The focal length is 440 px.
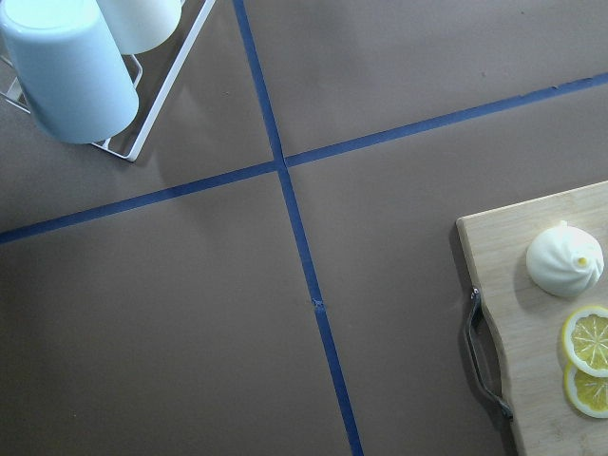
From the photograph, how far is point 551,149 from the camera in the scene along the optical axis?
40.8 centimetres

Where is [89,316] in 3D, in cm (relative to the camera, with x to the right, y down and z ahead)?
(-19.6, 8.0, 40.4)

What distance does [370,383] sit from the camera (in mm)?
396

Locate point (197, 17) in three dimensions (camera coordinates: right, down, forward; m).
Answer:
(-0.103, -0.204, 0.423)

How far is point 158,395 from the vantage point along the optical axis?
1.304 ft

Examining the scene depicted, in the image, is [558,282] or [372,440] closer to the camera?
[558,282]

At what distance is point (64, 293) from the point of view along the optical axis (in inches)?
15.99

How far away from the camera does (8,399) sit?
399 mm

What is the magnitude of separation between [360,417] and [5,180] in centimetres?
39.7

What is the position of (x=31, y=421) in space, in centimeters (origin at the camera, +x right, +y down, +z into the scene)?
(-24.6, 17.4, 39.7)

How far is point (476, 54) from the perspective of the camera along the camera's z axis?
1.368 ft

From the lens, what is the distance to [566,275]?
1.156 feet

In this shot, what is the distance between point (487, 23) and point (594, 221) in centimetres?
20.8

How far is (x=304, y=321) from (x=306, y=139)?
16.9 cm

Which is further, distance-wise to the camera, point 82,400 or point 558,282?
point 82,400

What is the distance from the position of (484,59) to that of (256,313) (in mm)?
320

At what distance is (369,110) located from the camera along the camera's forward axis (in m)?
0.415

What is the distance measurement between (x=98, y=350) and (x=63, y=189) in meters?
0.153

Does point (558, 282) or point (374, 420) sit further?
point (374, 420)

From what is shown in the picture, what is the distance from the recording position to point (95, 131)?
315mm

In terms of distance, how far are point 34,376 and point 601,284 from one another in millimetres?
512
